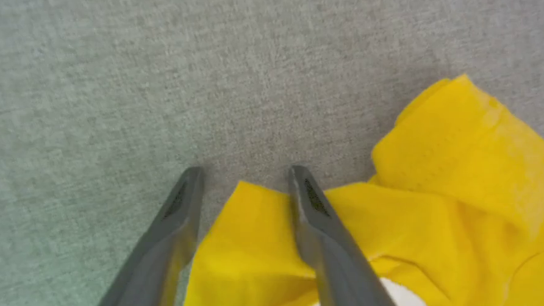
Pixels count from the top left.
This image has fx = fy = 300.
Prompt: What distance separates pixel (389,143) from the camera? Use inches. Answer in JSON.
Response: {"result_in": 4.1}

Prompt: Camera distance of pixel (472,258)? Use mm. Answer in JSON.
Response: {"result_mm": 107}

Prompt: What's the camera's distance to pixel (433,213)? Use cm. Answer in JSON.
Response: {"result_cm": 9.6}

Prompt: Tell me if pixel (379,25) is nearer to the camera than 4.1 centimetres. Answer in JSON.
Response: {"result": false}

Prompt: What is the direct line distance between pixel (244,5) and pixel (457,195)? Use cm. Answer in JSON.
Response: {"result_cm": 8.8}

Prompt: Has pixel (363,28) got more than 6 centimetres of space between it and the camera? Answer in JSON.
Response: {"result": true}

